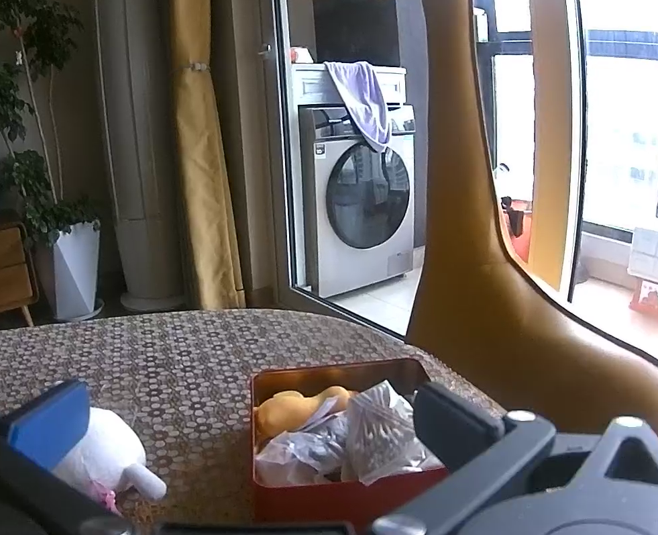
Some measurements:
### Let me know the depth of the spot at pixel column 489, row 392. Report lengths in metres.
0.831m

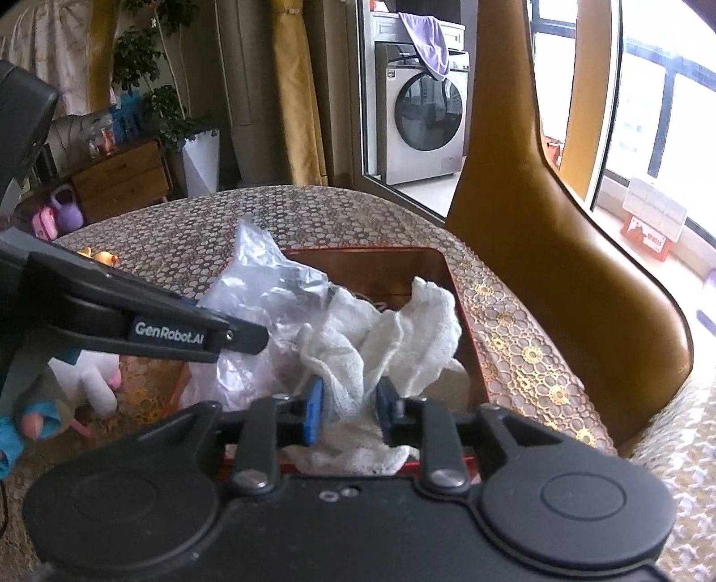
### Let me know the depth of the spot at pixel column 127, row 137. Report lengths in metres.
1.360m

